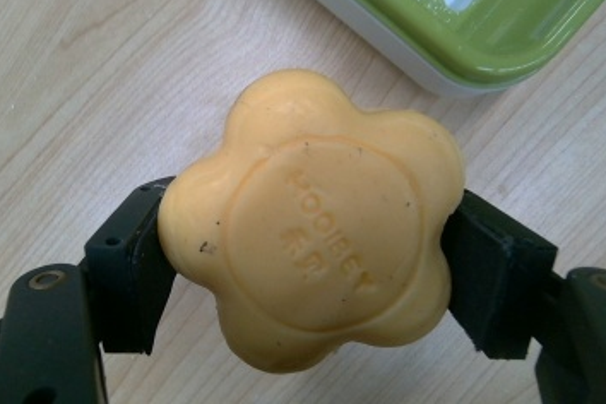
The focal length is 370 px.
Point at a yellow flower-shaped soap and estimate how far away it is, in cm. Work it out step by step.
Location: (303, 216)
Endpoints: (260, 368), (359, 111)
Apparent size = √((359 − 260)² + (368 − 111)²) = 275 px
Real size ≈ 5.3 cm
Distance from the camera = focal length × real size / apparent size = 370 × 5.3 / 275 = 7.1 cm
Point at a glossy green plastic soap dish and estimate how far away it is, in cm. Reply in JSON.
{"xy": [468, 40], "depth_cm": 10.1}
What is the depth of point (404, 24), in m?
0.104
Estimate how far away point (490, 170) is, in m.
0.143
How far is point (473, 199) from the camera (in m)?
0.088
